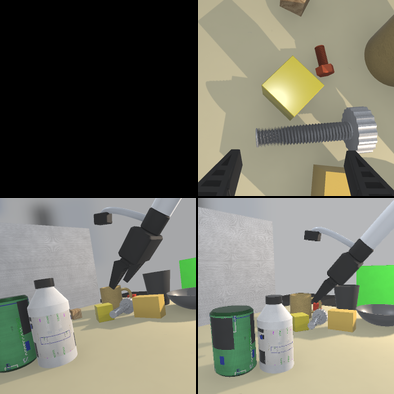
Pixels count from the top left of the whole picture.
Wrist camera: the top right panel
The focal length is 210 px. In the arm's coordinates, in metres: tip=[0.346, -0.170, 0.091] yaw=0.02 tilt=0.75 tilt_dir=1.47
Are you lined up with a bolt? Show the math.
Bolt: pixel (349, 129)
Spot straight below the gripper: (283, 150)
Error right in the image ≈ 0.063 m
Error up in the image ≈ 0.023 m
Image right, in the arm's axes = (cos(yaw), sin(yaw)) = (cos(0.02), sin(0.02)) = (1.000, 0.020)
Image up, in the arm's axes = (-sin(yaw), cos(yaw)) = (-0.020, 1.000)
Move = error right · image right + error up · image up = 0.063 · (1.000, 0.020) + 0.023 · (-0.020, 1.000) = (0.063, 0.024) m
Goal = tip + move = (0.346, -0.170) + (0.063, 0.024) = (0.409, -0.146) m
Distance to move = √(0.063² + 0.024²) = 0.067 m
Lined up (within 0.02 m)? 0.067 ≥ 0.02, so no
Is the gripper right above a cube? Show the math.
Cube: pixel (291, 87)
Spot straight below the gripper: (283, 150)
Error right in the image ≈ 0.003 m
Error up in the image ≈ 0.061 m
Image right, in the arm's axes = (cos(yaw), sin(yaw)) = (cos(0.02), sin(0.02)) = (1.000, 0.020)
Image up, in the arm's axes = (-sin(yaw), cos(yaw)) = (-0.020, 1.000)
Move = error right · image right + error up · image up = 0.003 · (1.000, 0.020) + 0.061 · (-0.020, 1.000) = (0.002, 0.061) m
Goal = tip + move = (0.346, -0.170) + (0.002, 0.061) = (0.348, -0.109) m
Distance to move = √(0.002² + 0.061²) = 0.061 m
Lined up (within 0.02 m)? 0.061 ≥ 0.02, so no
